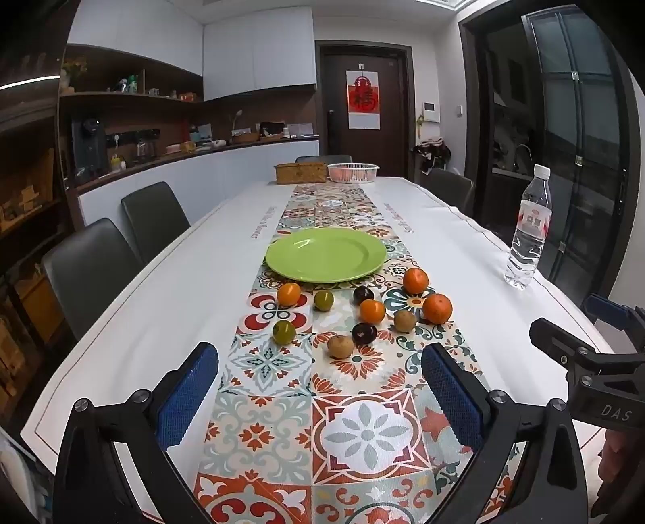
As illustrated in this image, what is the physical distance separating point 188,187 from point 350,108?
1.759 metres

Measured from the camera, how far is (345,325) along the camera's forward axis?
1.004 feet

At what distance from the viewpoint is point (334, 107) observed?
6.909 ft

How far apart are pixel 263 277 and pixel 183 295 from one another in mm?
145

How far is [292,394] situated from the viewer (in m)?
0.223

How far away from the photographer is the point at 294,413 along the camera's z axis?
203 millimetres

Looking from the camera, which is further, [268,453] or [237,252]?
[237,252]

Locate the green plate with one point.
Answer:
(325, 253)

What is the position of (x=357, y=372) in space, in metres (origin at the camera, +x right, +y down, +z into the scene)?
(0.040, 0.103, 0.243)

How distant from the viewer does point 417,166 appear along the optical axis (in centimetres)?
222.1

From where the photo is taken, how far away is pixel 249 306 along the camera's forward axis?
0.346 m

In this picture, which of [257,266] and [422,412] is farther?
[257,266]

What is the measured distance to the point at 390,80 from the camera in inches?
75.68

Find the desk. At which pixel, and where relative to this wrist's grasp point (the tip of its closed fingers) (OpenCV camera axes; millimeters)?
(170,283), offset (-285, -17, 283)

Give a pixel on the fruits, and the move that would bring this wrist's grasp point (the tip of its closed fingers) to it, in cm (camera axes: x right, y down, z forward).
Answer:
(363, 312), offset (5.4, 1.3, 16.9)

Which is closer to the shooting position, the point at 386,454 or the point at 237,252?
the point at 386,454

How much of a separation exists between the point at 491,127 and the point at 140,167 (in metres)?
2.471

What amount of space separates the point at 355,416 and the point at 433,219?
0.614 metres

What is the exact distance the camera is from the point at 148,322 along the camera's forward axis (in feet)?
1.035

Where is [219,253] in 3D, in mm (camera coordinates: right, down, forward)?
(-219, -45, 512)
